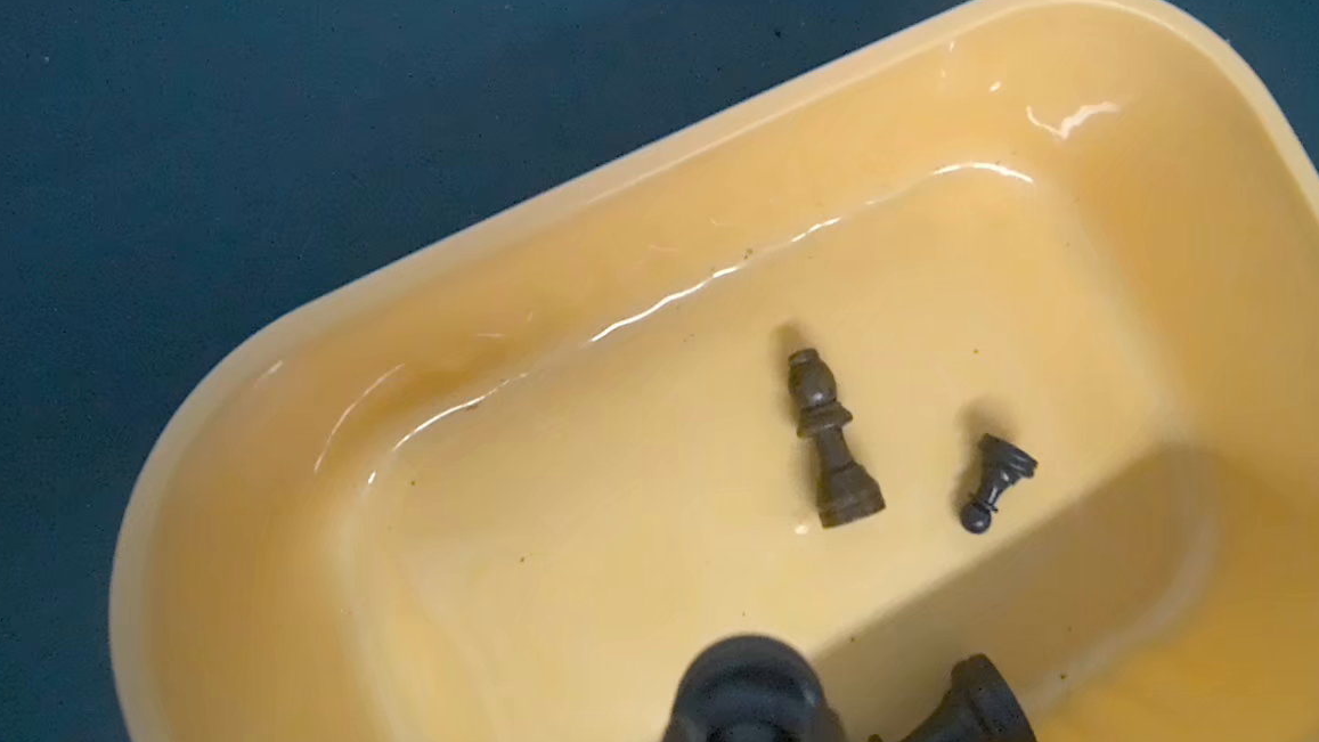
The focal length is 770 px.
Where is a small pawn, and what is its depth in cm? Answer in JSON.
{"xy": [993, 482], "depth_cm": 19.7}
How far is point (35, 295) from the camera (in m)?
0.192
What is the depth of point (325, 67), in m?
0.207
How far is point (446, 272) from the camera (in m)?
0.139
